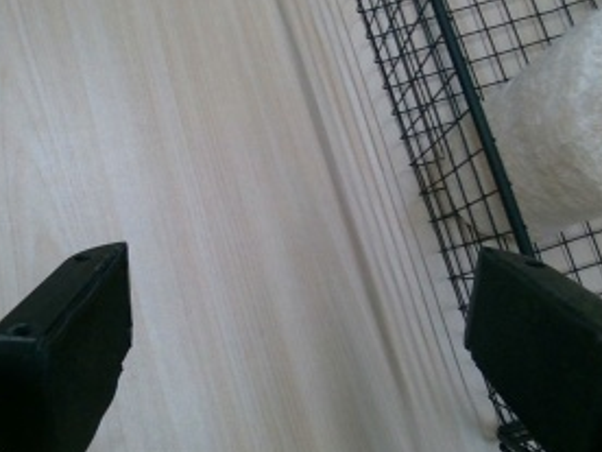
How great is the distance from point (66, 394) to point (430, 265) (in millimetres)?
179

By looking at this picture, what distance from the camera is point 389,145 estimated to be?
0.742 feet

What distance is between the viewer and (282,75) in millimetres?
229

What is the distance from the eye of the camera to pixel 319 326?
0.213 metres

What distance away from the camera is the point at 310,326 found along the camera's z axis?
21.3 cm

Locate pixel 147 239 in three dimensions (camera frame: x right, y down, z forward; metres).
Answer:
(-0.071, 0.006, 0.214)

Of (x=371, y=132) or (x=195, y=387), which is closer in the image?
(x=195, y=387)

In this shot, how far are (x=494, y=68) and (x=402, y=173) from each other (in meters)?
0.067

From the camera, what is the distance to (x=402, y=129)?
22.7 cm

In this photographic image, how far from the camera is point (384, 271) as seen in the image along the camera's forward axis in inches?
8.57

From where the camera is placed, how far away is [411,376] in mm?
212

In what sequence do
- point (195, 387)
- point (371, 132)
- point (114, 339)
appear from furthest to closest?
point (371, 132)
point (195, 387)
point (114, 339)

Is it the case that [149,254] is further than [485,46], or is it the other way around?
[485,46]

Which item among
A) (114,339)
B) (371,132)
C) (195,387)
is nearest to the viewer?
(114,339)

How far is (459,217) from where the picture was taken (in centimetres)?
22.2

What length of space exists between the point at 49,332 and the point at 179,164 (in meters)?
0.165

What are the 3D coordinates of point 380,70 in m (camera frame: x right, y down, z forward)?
(0.037, -0.074, 0.231)

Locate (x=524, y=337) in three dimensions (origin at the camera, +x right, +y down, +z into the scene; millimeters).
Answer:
(38, 19, 85)

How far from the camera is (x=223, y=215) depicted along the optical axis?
0.218 metres

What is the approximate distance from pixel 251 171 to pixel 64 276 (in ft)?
0.484

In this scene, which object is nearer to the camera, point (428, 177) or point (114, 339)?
point (114, 339)

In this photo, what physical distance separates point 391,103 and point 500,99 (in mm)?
60

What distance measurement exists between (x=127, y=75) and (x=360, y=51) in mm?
113
